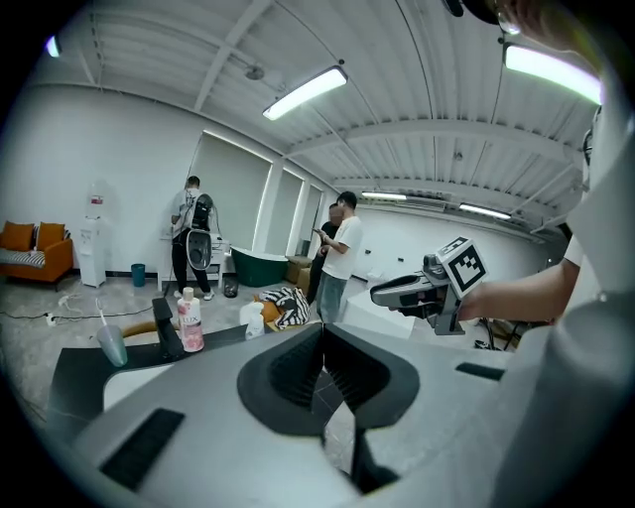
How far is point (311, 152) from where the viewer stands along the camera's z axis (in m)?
2.84

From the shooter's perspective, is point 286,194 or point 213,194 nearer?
point 213,194

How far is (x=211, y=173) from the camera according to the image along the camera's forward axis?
2.13m

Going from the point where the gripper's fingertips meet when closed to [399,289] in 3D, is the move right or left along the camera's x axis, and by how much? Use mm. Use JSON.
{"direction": "right", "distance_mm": 123}

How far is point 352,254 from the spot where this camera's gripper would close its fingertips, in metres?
1.40

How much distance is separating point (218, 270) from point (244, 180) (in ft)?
5.87

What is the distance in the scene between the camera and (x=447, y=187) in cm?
234.8

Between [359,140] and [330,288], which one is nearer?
[330,288]

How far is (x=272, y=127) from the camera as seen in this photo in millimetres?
2119

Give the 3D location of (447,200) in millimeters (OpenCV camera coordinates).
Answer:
(3229, -1286, 3004)

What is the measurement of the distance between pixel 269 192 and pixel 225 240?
1.45 m

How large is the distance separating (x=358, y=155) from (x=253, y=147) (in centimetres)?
207.1

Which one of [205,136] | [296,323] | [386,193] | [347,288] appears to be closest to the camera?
[296,323]

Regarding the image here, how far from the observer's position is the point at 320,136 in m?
2.21

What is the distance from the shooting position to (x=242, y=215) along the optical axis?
2.80 m

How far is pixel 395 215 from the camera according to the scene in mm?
4338

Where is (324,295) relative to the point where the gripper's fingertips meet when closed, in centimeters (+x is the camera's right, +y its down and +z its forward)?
(4.7, 40.6, 144.0)

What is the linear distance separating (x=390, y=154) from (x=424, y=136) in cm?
74.8

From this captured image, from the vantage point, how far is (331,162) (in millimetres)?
3115

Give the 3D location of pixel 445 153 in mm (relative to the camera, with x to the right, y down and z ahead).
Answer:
(1904, -1491, 1620)

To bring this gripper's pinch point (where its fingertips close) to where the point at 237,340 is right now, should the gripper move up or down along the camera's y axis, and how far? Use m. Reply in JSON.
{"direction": "down", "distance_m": 0.276}

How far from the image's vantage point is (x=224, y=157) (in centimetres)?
219.9

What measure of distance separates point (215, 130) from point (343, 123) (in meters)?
2.19

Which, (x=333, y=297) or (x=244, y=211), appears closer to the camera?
(x=333, y=297)

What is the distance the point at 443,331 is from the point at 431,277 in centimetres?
10.3

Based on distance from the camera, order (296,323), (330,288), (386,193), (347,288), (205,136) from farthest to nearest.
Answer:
(347,288), (386,193), (205,136), (330,288), (296,323)

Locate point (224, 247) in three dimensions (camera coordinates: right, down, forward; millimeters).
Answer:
(-1480, -67, 2116)
